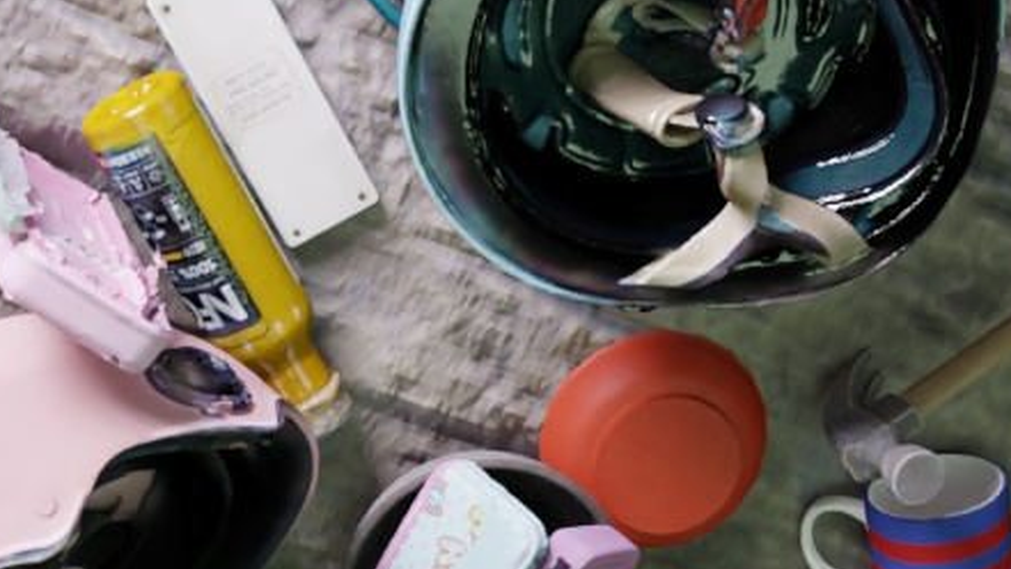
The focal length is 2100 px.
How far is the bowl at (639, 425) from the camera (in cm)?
108.7
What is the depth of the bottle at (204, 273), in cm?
100.0
